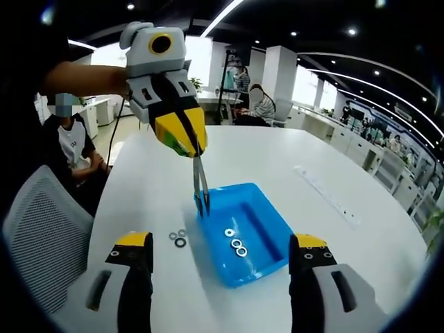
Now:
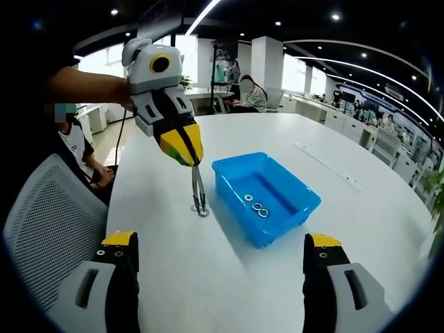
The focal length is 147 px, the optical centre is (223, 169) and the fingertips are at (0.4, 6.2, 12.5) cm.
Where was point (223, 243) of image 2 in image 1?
[195, 281]
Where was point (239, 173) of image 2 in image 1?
[225, 203]
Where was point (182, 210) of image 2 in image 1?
[161, 235]
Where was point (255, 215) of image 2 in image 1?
[232, 254]
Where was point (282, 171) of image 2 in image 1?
[269, 207]
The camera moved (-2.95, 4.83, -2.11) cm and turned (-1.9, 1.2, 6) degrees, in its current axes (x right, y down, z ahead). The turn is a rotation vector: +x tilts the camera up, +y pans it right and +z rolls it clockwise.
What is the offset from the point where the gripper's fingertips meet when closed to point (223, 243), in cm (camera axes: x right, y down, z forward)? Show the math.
Same point in image 1: (195, 281)
Lens distortion: too large to triangulate
Depth by eye ≈ 18.9 cm
Right of the camera ≈ 0.1 cm
Down from the camera ≈ 10.5 cm
From the fingertips = (right, down, depth) - fingertips = (0.1, 10.5, 18.9) - (0.4, 6.2, 12.5) = (-0.3, 4.3, 6.4) cm
Would the fingertips close on that exact spot? no
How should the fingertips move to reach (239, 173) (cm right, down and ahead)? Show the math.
Same point in image 1: (225, 203)
Lens distortion: small
Without the rotation = (225, 203) rotated by (1.9, -1.2, -6) degrees = (225, 198)
Shift in y = 198 - 173 = 25 px
Pixels from centre = 198 - 169 = 29 px
Depth = (focal length * move down - pixels from centre * move ahead) / shift = (147 * 4.83 - 29 * (-2.11)) / 25 = (710.01 - (-61.19)) / 25 = 771.2 / 25 = 30.8 cm
Right of the camera = (x - centre x) * depth / focal length = (239 - 223) * 30.8 / 147 = 3.4 cm
Down from the camera = (y - centre y) * depth / focal length = (173 - 169) * 30.8 / 147 = 0.8 cm
From the fingertips = (right, down, depth) - fingertips = (3.4, 0.8, 30.8) - (0.4, 6.2, 12.5) = (3.0, -5.4, 18.3) cm
Would the fingertips close on that exact spot? no
